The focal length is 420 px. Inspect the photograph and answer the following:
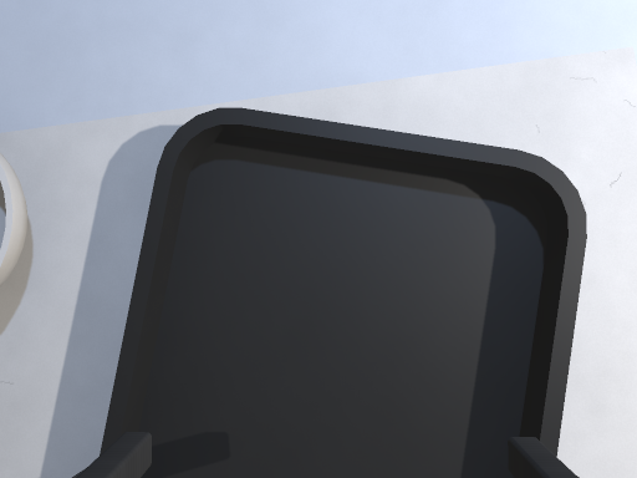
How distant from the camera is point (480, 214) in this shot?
0.650 feet

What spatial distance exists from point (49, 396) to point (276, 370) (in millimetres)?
114

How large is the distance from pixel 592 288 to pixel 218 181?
0.602 feet

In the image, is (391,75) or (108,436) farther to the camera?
(391,75)

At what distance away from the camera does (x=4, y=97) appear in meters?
0.220

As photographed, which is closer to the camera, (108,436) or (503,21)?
(108,436)

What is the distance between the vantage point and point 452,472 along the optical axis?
0.626ft

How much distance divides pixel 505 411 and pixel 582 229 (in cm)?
8.7

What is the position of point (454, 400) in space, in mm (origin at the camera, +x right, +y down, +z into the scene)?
(62, 74, 193)

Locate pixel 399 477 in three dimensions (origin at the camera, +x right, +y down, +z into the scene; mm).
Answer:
(37, 108, 192)

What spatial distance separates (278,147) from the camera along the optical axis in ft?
0.676

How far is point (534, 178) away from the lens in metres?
0.185

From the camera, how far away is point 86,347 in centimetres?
20.8

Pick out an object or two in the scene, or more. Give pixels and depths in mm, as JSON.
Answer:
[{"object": "tray", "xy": [347, 303], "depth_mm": 199}]

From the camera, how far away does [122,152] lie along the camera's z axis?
21.4cm

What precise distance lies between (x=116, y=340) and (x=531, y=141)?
223mm

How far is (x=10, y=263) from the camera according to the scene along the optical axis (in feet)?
0.611
